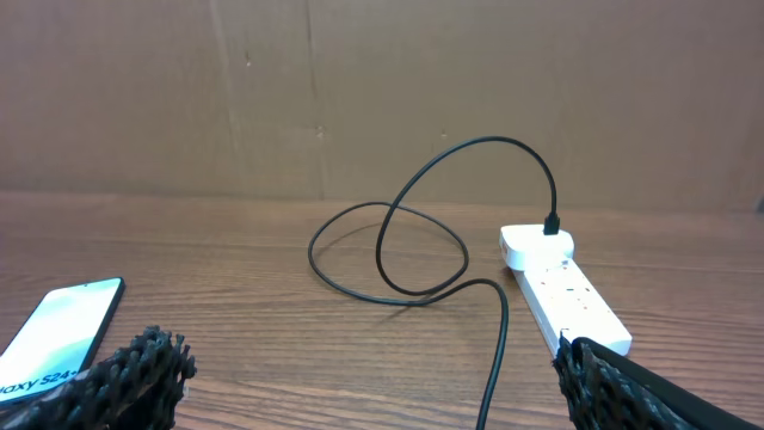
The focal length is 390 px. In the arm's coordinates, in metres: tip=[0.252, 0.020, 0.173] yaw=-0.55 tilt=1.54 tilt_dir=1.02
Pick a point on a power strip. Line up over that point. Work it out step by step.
Power strip: pixel (571, 311)
Where the gripper would land: below the image
Gap right in the image ~ 0.169 m
Gap up in the image ~ 0.205 m
Image right, in the arm's axes = (cos(yaw), sin(yaw)) = (cos(-0.55), sin(-0.55)) = (0.853, -0.523)
Image up, in the arm's axes = (-sin(yaw), cos(yaw)) = (0.523, 0.853)
Move = gap right * image right + gap up * image up = 0.169 * (0.853, -0.523) + 0.205 * (0.523, 0.853) = (0.251, 0.086) m
Target = tip + move = (0.252, 0.020) + (0.251, 0.086) = (0.503, 0.106) m
Length of the move = sqrt(0.251**2 + 0.086**2) = 0.265 m
Already lined up (within 0.02 m)? 0.265 >= 0.02, so no
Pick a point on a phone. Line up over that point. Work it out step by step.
Phone: pixel (51, 350)
Where the gripper would land: below the image
Gap right in the image ~ -0.295 m
Gap up in the image ~ 0.179 m
Image right, in the arm's axes = (cos(yaw), sin(yaw)) = (cos(-0.55), sin(-0.55)) = (0.853, -0.523)
Image up, in the arm's axes = (-sin(yaw), cos(yaw)) = (0.523, 0.853)
Move = gap right * image right + gap up * image up = -0.295 * (0.853, -0.523) + 0.179 * (0.523, 0.853) = (-0.158, 0.307) m
Target = tip + move = (0.252, 0.020) + (-0.158, 0.307) = (0.094, 0.327) m
Length of the move = sqrt((-0.158)**2 + 0.307**2) = 0.345 m
Already lined up (within 0.02 m)? 0.345 >= 0.02, so no
